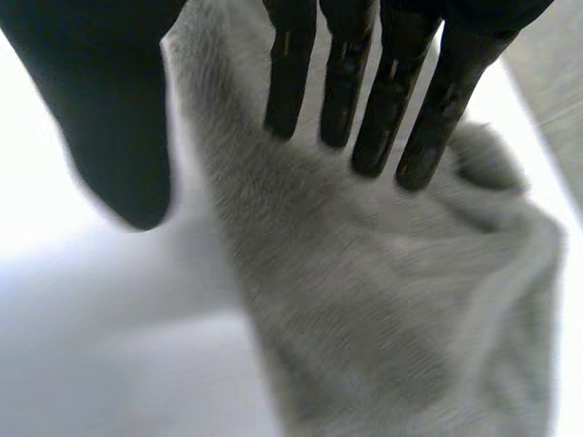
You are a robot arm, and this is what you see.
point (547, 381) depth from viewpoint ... 35.6 centimetres
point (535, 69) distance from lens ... 57.3 centimetres
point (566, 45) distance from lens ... 54.1 centimetres
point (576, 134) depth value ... 52.6 centimetres
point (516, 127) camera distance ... 51.6 centimetres
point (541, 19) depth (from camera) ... 56.9 centimetres
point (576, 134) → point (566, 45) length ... 13.9 centimetres
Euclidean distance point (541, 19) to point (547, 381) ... 54.6 centimetres
